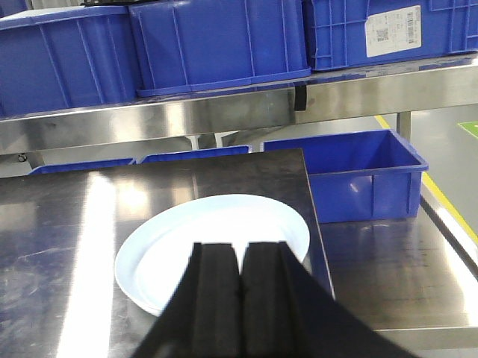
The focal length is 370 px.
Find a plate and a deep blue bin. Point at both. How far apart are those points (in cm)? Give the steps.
Plate: pixel (151, 261), depth ≈ 36.4 cm
Deep blue bin: pixel (198, 45), depth ≈ 72.3 cm
Difference in the image plane ≈ 32.6 cm
Depth difference = 72.3 - 36.4 = 35.9 cm
Distance = √(difference in the image plane² + depth difference²) = √(32.6² + 35.9²) = 48.5 cm
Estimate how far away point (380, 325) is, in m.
0.769
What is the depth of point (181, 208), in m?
0.428
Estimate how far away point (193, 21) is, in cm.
70.8
